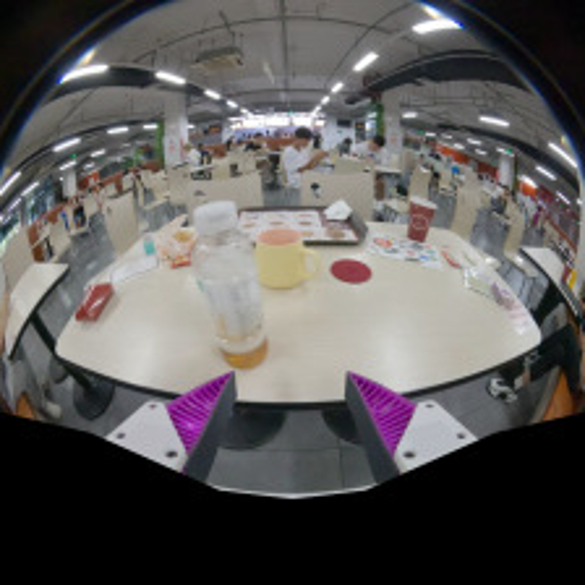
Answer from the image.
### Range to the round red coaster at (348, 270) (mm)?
476

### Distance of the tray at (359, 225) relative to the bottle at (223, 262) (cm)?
52.0

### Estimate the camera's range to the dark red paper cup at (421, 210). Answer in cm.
54.5

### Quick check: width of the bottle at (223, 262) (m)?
0.054

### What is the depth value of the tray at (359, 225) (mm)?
620

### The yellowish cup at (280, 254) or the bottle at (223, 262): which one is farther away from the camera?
yellowish cup

